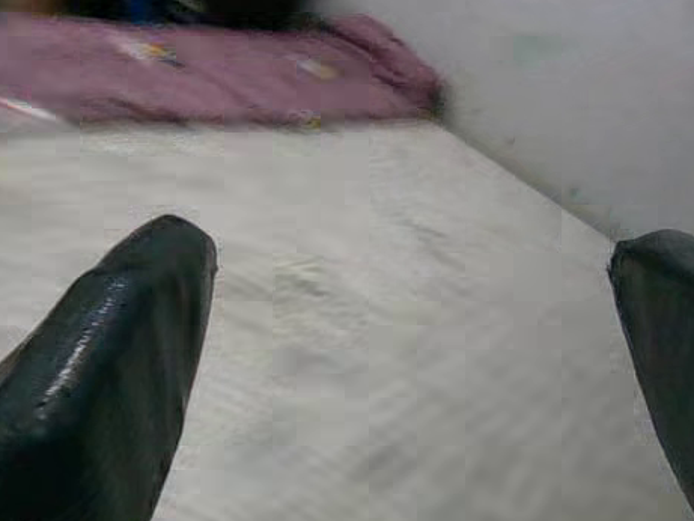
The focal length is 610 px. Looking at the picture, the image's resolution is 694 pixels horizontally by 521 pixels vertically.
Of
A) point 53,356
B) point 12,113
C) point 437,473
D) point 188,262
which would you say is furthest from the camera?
point 12,113

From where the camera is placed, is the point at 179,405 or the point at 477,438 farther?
the point at 477,438

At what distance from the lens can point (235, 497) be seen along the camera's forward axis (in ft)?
1.813

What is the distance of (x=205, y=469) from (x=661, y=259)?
54.0cm

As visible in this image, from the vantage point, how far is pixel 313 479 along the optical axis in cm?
59.5

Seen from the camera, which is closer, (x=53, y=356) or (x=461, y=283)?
(x=53, y=356)

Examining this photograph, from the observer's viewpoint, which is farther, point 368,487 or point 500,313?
point 500,313

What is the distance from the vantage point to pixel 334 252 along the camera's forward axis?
92.9 centimetres

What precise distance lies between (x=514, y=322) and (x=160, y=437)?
92.0 cm

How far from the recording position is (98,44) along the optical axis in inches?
46.39

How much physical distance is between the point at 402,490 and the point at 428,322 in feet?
0.945

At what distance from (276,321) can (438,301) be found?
27.8 centimetres

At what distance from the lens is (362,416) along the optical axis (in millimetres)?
683

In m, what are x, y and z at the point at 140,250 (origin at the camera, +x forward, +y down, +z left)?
(0.082, -0.001, 0.027)

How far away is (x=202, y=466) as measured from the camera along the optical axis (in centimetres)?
56.5

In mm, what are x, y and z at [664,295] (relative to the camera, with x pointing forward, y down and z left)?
(85, 5, -45)

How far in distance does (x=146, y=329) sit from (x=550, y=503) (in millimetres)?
709

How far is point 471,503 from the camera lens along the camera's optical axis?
0.643 meters

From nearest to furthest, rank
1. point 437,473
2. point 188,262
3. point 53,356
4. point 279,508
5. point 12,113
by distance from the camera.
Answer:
point 53,356 → point 188,262 → point 279,508 → point 437,473 → point 12,113

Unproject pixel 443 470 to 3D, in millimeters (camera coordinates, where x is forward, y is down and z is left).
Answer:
(663, 223, -103)

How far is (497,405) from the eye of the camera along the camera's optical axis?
30.80 inches

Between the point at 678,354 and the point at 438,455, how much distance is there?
631 mm

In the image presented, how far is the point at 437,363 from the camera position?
2.638ft
